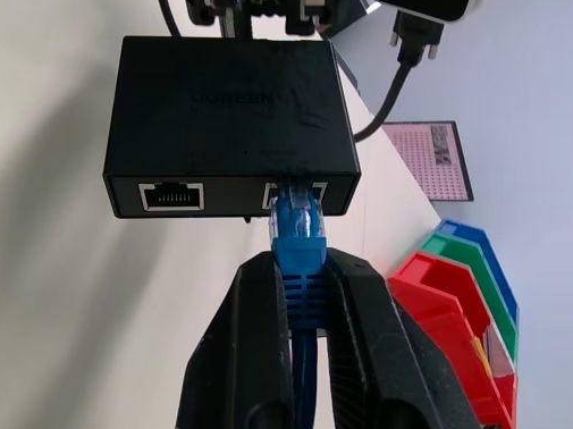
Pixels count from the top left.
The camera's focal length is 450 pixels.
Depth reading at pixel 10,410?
15.8 centimeters.
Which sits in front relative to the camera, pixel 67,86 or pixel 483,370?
Pixel 67,86.
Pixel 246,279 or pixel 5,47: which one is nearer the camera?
Pixel 246,279.
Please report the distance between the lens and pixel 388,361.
6.3 centimeters.
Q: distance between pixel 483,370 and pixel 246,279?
42.2 centimeters.
